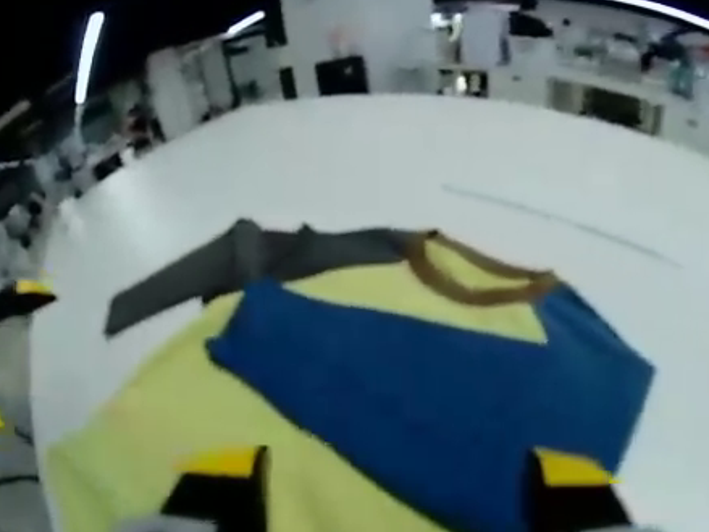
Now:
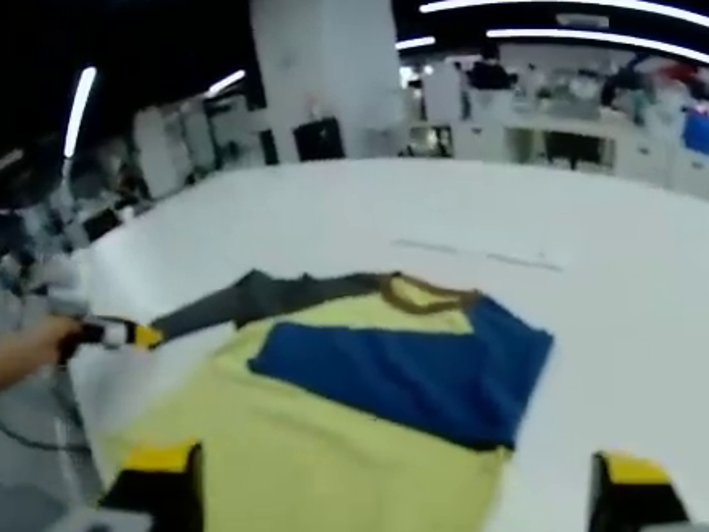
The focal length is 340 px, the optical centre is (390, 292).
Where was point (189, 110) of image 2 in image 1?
[206, 50]
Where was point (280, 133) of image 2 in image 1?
[300, 69]
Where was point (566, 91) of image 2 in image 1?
[604, 52]
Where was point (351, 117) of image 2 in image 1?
[378, 55]
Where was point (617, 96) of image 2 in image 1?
[654, 65]
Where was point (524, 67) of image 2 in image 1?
[559, 23]
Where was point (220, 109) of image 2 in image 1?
[239, 49]
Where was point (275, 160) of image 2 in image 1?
[294, 95]
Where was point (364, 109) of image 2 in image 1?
[393, 48]
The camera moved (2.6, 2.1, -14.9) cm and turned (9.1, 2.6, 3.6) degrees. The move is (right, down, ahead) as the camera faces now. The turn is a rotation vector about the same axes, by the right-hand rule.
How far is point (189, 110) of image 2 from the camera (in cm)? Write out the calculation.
Same point in image 1: (206, 50)
Lens distortion: too large to triangulate
Depth ~ 450.2 cm
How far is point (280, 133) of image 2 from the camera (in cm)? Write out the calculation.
Same point in image 1: (300, 69)
Lens distortion: too large to triangulate
Depth ~ 266.3 cm
